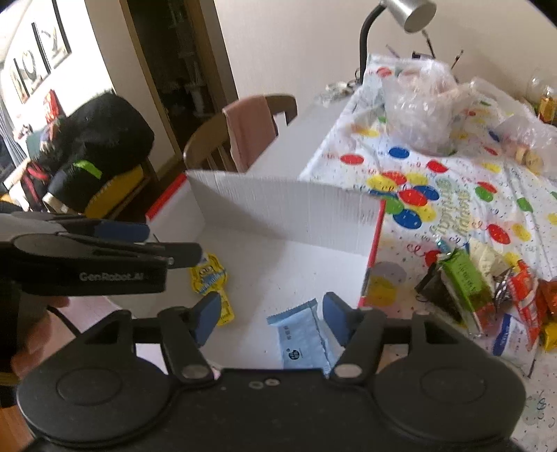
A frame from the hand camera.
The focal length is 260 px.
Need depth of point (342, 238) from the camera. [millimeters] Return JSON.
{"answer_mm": 330}
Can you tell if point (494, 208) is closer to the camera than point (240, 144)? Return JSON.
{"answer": true}
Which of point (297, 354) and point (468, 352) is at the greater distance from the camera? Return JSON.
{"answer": "point (297, 354)"}
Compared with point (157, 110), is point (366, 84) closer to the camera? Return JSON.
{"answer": true}
